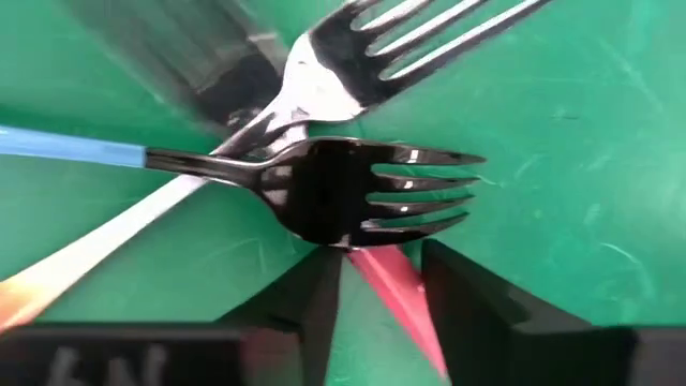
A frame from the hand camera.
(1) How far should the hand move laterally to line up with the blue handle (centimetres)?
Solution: left 7.9 cm
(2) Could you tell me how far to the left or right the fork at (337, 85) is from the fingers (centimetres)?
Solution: left 1.3 cm
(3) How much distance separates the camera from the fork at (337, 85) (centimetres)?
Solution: 8.2 cm
